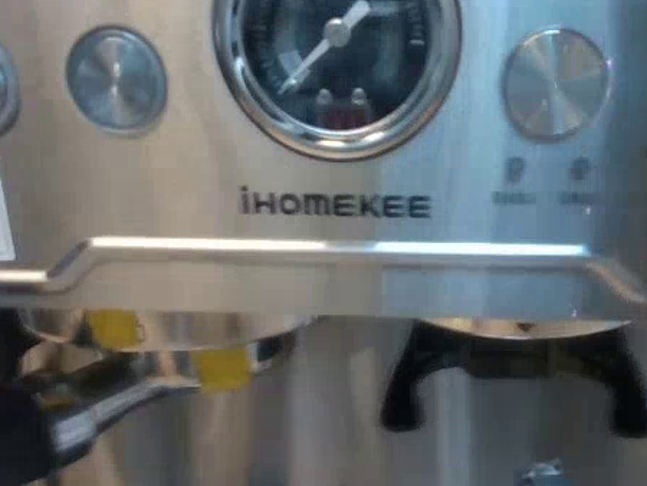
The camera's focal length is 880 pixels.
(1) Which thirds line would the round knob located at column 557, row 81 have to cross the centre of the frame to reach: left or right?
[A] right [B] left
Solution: B
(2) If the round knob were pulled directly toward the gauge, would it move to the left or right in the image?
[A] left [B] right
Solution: A
